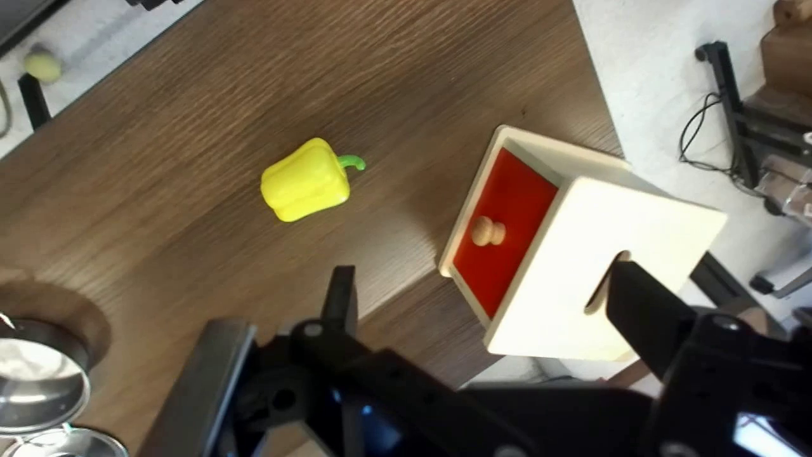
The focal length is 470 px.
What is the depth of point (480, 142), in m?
0.383
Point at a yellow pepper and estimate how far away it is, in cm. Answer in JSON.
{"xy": [306, 185], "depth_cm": 32.5}
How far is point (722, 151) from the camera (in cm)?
144.1
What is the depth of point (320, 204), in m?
0.335
